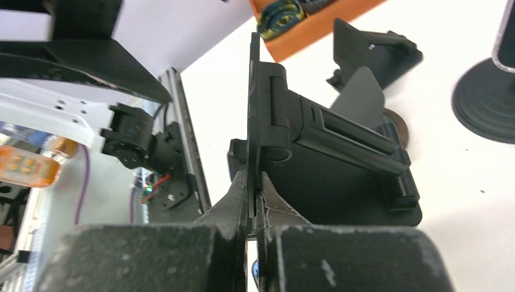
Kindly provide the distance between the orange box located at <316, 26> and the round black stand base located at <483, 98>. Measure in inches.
~10.8 in
